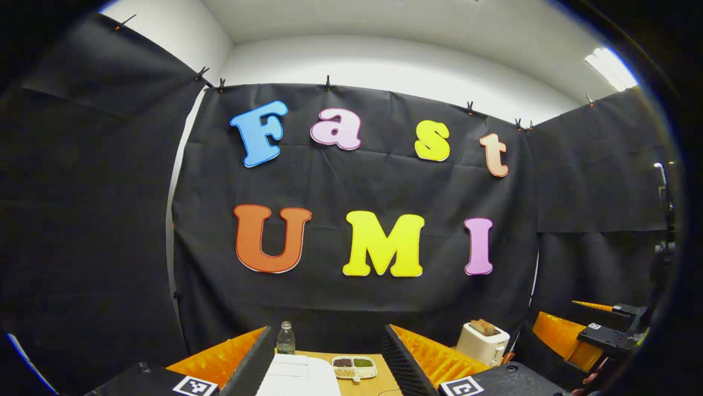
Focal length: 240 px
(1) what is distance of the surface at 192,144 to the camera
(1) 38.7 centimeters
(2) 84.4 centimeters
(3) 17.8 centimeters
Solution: 2
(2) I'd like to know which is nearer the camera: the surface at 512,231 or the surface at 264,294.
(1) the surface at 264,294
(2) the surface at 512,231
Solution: 1
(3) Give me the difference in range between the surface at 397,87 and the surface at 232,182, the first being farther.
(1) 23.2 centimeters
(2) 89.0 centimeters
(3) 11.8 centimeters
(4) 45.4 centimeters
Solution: 1
